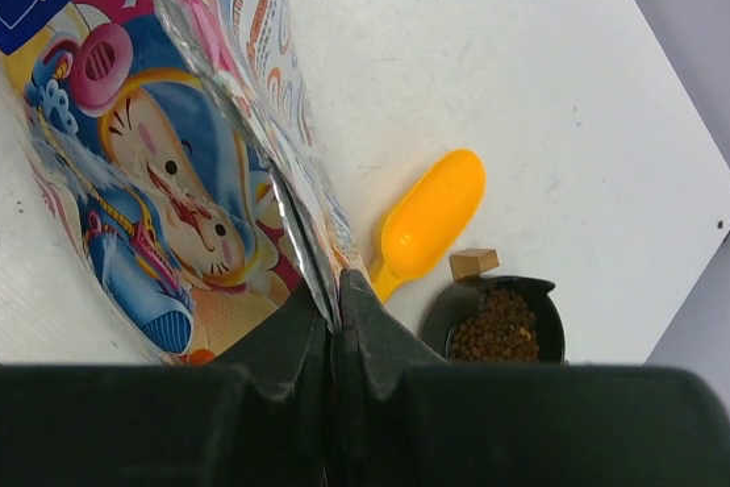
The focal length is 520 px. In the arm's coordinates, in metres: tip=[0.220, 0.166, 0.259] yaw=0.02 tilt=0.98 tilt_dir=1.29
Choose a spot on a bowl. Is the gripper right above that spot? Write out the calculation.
Bowl: at (445, 300)
Where the gripper would land: (200, 254)
Offset right in the image ≈ 0.201 m
Offset up in the image ≈ -0.040 m
Image right, in the arm's axes = (cos(yaw), sin(yaw)) = (cos(0.02), sin(0.02)) = (1.000, 0.020)
Image up, in the arm's axes = (-sin(yaw), cos(yaw)) = (-0.020, 1.000)
Move = offset right · image right + offset up · image up = 0.201 · (1.000, 0.020) + (-0.040) · (-0.020, 1.000) = (0.202, -0.036) m
Target = tip + move = (0.220, 0.166) + (0.202, -0.036) = (0.422, 0.130) m
Length of the move = √(0.202² + (-0.036)²) = 0.205 m
Lined up (within 0.02 m)? 0.205 ≥ 0.02, so no
